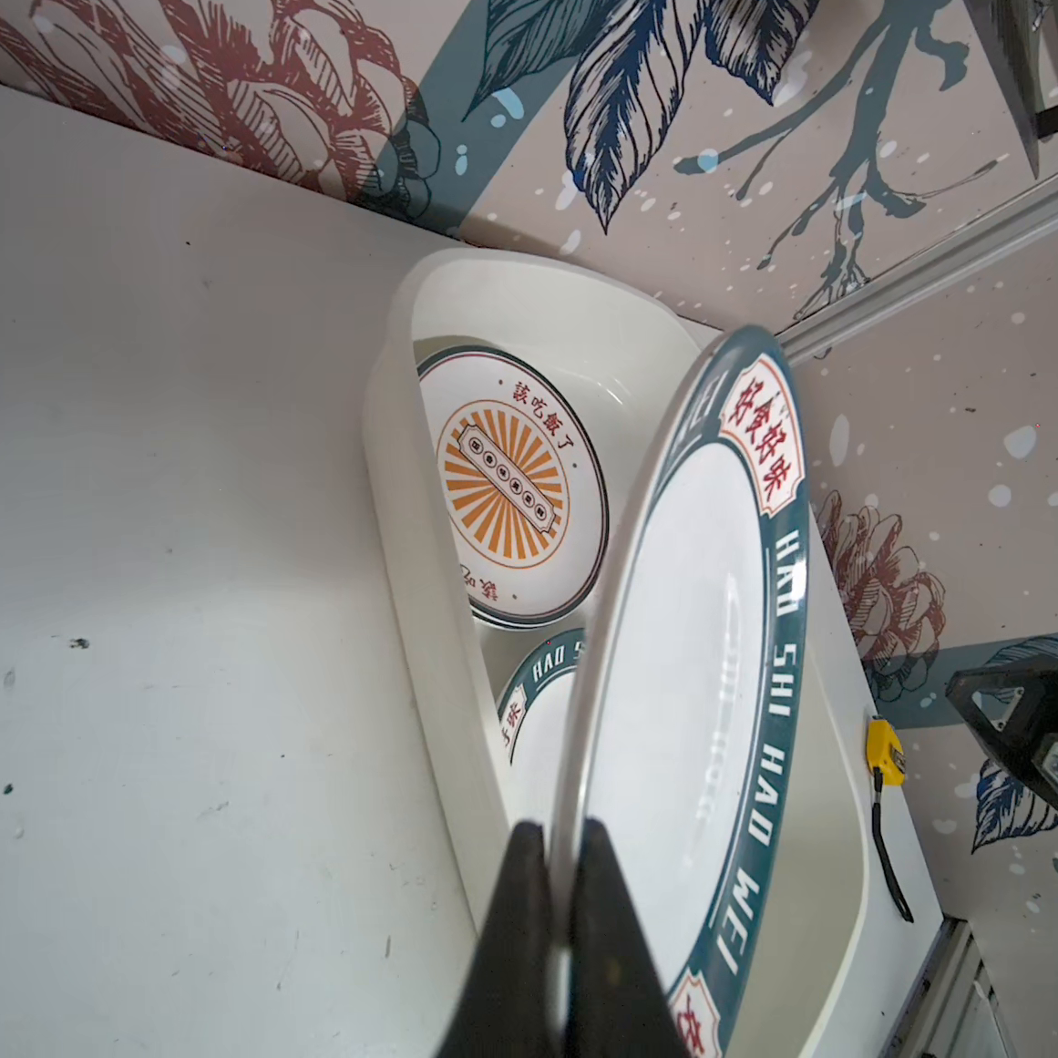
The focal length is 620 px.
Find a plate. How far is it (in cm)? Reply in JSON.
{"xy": [525, 494], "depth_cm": 42.8}
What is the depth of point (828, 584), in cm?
77.7
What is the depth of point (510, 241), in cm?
54.3
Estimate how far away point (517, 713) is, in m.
0.356
